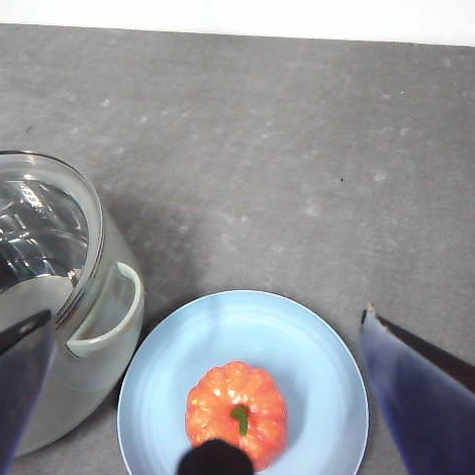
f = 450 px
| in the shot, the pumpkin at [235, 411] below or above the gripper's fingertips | below |
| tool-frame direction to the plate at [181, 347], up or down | down |
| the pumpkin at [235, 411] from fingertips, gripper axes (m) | right 0.02, down 0.16 and forward 0.14 |
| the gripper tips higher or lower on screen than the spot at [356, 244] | lower |
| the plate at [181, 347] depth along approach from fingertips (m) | 0.24 |
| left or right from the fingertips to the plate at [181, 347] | left |
